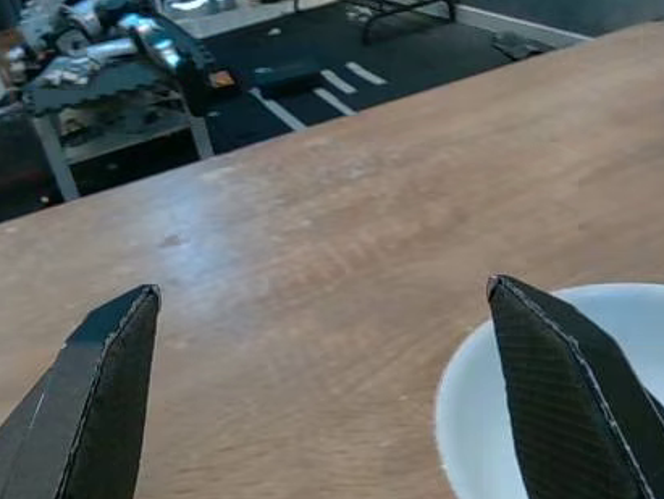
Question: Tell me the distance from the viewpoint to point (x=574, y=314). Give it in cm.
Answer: Around 9.4 centimeters

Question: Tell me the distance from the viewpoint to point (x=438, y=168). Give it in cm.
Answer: Around 51.1 centimeters

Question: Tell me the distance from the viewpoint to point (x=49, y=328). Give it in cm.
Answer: Around 40.6 centimeters

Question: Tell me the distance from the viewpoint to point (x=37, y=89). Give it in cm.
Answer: Around 162.4 centimeters

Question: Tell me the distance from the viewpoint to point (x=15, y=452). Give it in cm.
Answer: Around 6.9 centimeters

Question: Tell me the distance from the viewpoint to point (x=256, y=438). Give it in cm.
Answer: Around 30.2 centimeters

